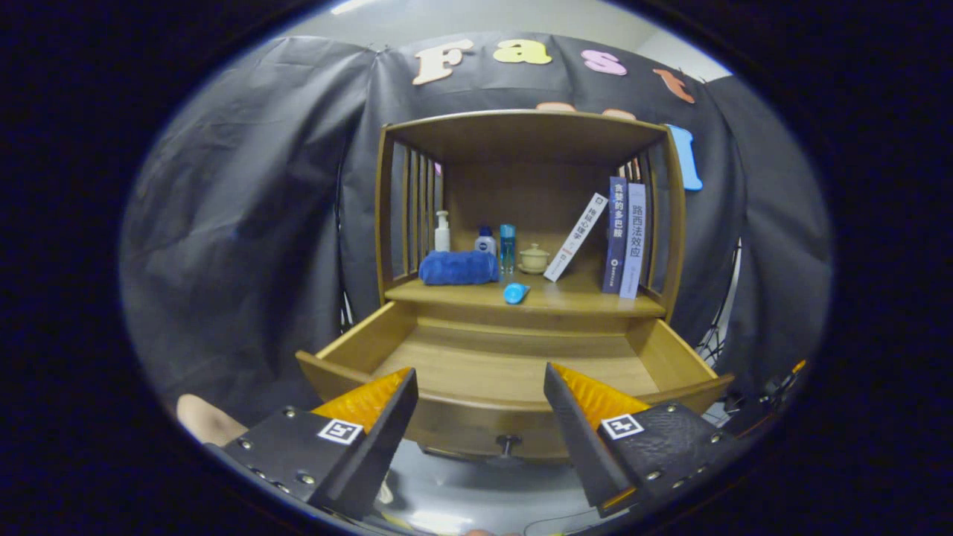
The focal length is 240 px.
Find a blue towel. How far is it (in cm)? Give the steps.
Location: (448, 266)
Edges: (419, 268), (497, 267)
Span in pixels = sqrt((497 - 419)^2 + (268 - 267)^2) = 78 px
True span: about 16.9 cm
Depth = focal length * true span / span in pixels = 240 * 16.9 / 78 = 52.0 cm
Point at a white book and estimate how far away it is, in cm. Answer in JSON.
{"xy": [597, 205], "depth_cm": 47.8}
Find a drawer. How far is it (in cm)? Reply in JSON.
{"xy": [478, 354], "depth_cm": 44.1}
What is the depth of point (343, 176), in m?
0.73
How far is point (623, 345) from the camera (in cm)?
43.5
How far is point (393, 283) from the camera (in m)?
0.48
